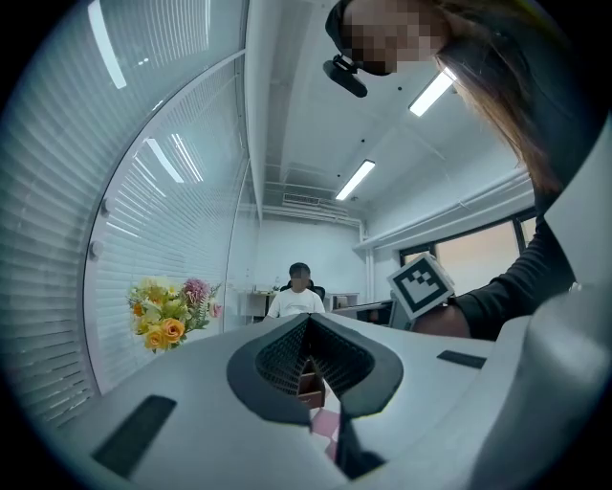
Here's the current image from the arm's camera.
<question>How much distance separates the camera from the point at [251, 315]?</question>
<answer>116.1 in.</answer>
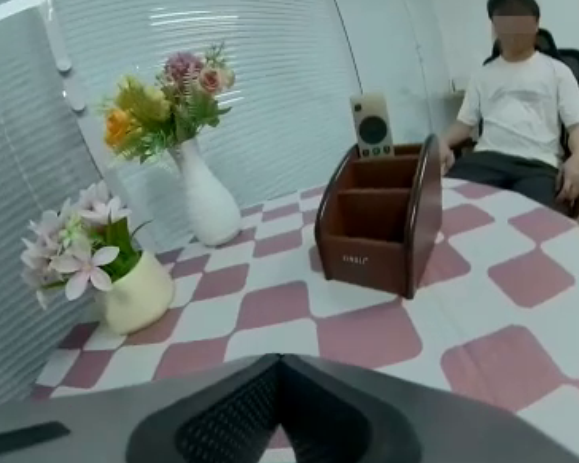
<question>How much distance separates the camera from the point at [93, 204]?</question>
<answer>10.6 in.</answer>
